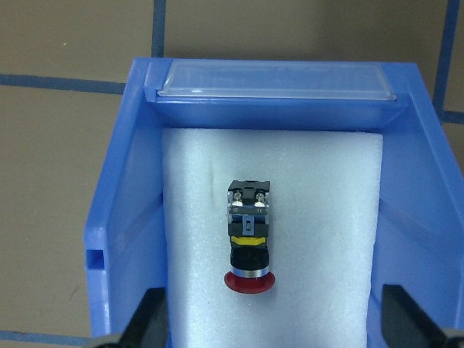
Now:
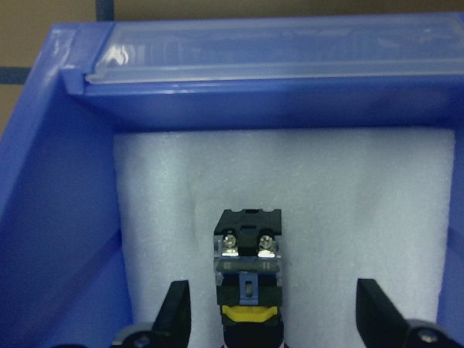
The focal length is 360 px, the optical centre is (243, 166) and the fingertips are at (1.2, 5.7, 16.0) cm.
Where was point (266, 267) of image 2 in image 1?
[259, 211]
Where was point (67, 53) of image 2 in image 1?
[146, 77]
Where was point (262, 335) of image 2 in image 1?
[256, 255]
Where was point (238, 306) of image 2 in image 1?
[241, 236]
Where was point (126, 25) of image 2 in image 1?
[180, 60]
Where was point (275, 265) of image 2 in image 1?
[264, 210]
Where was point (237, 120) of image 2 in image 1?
[244, 122]
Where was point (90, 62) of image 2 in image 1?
[160, 83]
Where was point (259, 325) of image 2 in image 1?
[254, 247]
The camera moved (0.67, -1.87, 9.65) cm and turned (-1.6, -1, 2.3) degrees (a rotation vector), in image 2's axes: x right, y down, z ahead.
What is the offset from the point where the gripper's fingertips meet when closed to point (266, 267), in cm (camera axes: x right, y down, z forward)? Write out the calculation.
Match in image 1: (259, 211)
Lens distortion: small
Corrected for the turn = (259, 211) rotated by (1.6, 1, -2.3) degrees = (267, 200)
Parallax in y = 200 - 267 = -67 px
Pixels from centre = 200 - 166 = 34 px
Depth = (focal length × move down - pixels from centre × move ahead) / parallax = (360 × (-1.87) - 34 × 9.65) / (-67) = (-673.2 - 328.1) / (-67) = -1001.3 / (-67) = 14.9 cm
Right of the camera = (x - centre x) × depth / focal length = (266 - 243) × 14.9 / 360 = 1.0 cm
Down from the camera = (y - centre y) × depth / focal length = (267 - 166) × 14.9 / 360 = 4.2 cm
From the fingertips = (right, down, depth) - fingertips = (1.0, 4.2, 14.9) - (1.2, 5.7, 16.0) = (-0.2, -1.5, -1.1) cm
Between the fingers? maybe
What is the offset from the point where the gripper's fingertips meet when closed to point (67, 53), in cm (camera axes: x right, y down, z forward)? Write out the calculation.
Match in image 1: (146, 77)
Lens distortion: small
Corrected for the turn = (146, 77) rotated by (1.6, 1, -2.3) degrees = (148, 71)
Parallax in x = 148 - 67 = 81 px
Pixels from centre = 148 - 243 = -95 px
Depth = (focal length × move right - pixels from centre × move ahead) / parallax = (360 × 0.67 - (-95) × 9.65) / 81 = (241.2 - (-916.75)) / 81 = 1157.95 / 81 = 14.3 cm
Right of the camera = (x - centre x) × depth / focal length = (67 - 243) × 14.3 / 360 = -7.0 cm
Down from the camera = (y - centre y) × depth / focal length = (53 - 166) × 14.3 / 360 = -4.5 cm
From the fingertips = (right, down, depth) - fingertips = (-7.0, -4.5, 14.3) - (1.2, 5.7, 16.0) = (-8.2, -10.2, -1.7) cm
Between the fingers? no
